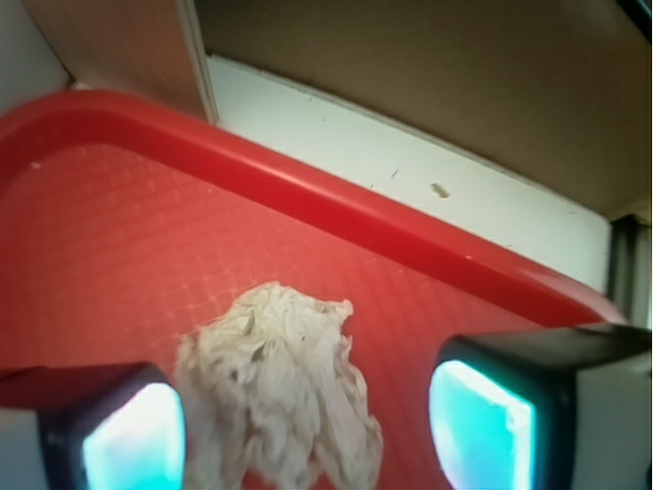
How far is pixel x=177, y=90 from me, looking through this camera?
5.5 inches from the camera.
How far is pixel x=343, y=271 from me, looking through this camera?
5.4 inches from the camera.
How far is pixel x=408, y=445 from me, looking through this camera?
4.7 inches from the camera.
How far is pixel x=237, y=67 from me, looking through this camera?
6.4 inches from the camera.
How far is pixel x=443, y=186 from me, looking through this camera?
6.2 inches from the camera.
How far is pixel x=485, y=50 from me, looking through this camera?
4.6 inches from the camera.
